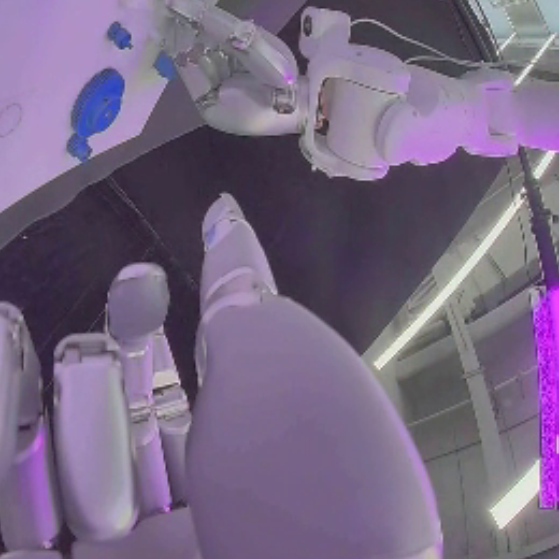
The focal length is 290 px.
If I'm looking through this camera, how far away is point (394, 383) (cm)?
293.6cm
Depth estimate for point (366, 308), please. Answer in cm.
135.7cm
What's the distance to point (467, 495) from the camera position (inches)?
85.4in
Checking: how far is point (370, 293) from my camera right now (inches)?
52.6in
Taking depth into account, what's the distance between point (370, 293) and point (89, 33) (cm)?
131.9cm
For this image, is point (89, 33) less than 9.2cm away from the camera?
No
